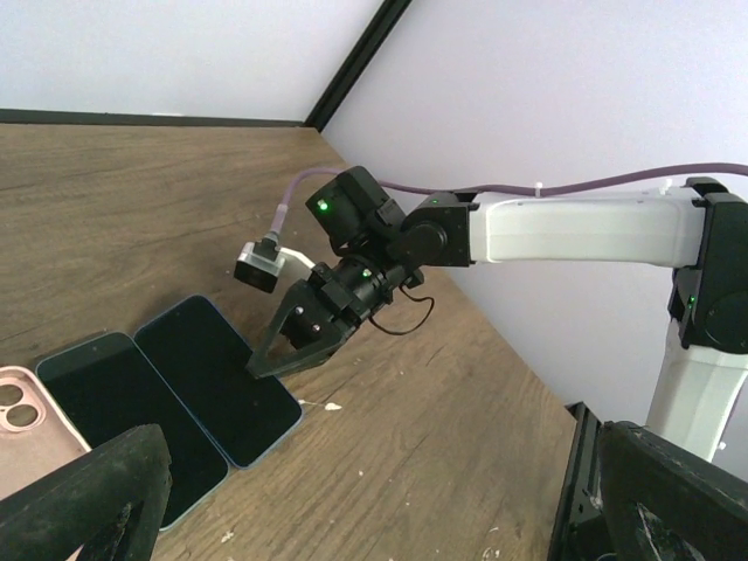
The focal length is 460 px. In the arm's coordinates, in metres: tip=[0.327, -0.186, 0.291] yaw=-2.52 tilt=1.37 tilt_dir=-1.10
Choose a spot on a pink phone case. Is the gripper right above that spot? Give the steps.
Pink phone case: pixel (40, 441)
Going straight down, the gripper lands: below the picture
Error right in the picture ≈ -0.076 m
Error up in the picture ≈ 0.111 m
Picture right, in the arm's axes = (cos(yaw), sin(yaw)) = (cos(-2.52), sin(-2.52)) = (-0.813, -0.582)
Picture up, in the arm's axes = (-sin(yaw), cos(yaw)) = (0.582, -0.813)
Move = error right × picture right + error up × picture up = -0.076 × (-0.813, -0.582) + 0.111 × (0.582, -0.813) = (0.126, -0.046) m
New position = tip + move = (0.327, -0.186) + (0.126, -0.046) = (0.453, -0.232) m
Distance to move = √(0.126² + (-0.046)²) = 0.134 m
Lined up (within 0.02 m)? 0.134 ≥ 0.02, so no
